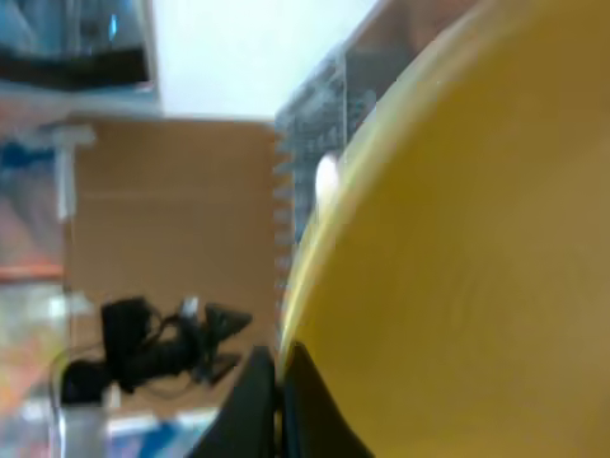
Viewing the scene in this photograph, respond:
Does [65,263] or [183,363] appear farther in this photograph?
[65,263]

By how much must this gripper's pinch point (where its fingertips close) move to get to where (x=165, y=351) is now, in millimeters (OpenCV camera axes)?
(-197, 146, 496)

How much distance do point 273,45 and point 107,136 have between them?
0.55m

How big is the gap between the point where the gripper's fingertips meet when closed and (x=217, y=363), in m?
0.62

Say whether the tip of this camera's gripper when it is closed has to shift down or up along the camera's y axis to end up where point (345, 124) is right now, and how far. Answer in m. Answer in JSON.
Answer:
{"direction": "up", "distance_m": 0.174}

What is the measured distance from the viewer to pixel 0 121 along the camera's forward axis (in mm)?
969

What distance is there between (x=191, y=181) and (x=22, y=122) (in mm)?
448

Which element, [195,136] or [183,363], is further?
[195,136]

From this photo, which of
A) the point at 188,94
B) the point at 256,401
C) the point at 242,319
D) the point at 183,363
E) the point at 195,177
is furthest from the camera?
the point at 195,177

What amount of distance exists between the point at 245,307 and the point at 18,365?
0.60 m

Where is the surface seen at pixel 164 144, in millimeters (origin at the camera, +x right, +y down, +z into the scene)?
(-385, -231, 1097)

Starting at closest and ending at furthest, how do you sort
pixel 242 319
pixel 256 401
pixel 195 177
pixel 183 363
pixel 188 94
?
1. pixel 256 401
2. pixel 183 363
3. pixel 242 319
4. pixel 188 94
5. pixel 195 177

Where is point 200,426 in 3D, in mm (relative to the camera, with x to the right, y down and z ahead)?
(-288, 540, 1105)

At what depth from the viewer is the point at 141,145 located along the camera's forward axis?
1.08m

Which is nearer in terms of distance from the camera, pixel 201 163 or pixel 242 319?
pixel 242 319

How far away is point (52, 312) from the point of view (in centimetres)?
100.7

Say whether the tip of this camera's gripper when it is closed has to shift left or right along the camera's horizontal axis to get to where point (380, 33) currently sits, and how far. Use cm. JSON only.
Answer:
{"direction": "right", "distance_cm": 12.5}

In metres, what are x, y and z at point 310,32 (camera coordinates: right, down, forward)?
(0.009, -0.349, 0.731)

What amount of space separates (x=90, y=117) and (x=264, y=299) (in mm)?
681

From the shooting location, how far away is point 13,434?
989 millimetres

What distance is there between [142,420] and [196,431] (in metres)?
0.15

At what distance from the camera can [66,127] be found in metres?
1.02

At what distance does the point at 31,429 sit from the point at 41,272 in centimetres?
40.4

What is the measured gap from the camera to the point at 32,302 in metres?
1.00

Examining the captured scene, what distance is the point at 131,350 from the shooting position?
571mm

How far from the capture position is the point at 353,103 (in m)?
0.55

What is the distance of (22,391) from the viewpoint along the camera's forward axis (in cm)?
99.2
